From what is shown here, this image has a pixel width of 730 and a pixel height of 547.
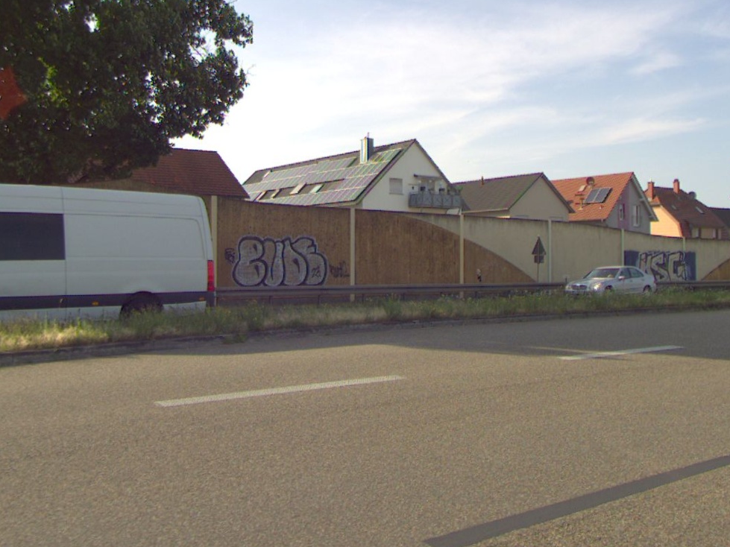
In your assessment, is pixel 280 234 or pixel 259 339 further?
pixel 280 234

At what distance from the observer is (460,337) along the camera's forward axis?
1177cm

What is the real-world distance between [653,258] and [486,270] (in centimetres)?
1352

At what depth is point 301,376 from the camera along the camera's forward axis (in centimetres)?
790

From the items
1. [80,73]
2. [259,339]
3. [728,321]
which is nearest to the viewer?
[259,339]

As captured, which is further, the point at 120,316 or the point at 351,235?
the point at 351,235

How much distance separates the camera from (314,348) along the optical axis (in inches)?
398

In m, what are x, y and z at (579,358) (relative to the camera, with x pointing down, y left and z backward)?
(1.06, -2.75, -9.90)

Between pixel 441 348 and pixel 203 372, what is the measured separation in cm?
381

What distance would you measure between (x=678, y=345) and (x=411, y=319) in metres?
4.56

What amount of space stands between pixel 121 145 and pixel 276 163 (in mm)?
49012

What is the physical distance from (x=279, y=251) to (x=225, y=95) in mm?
6535

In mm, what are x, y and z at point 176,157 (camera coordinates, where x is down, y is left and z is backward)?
(-7607, 12918, -48972)

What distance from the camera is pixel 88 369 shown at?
799 cm

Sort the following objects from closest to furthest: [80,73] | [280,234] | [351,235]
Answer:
[80,73] < [280,234] < [351,235]

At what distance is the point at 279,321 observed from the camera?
474 inches

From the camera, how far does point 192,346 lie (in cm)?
990

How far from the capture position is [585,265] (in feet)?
125

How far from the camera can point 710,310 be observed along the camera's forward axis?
60.8 ft

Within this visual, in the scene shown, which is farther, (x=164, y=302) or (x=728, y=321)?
(x=728, y=321)

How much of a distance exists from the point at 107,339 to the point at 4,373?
2.23m

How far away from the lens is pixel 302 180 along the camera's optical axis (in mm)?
64845

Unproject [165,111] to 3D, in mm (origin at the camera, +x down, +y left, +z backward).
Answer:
(-5199, 6670, -23813)
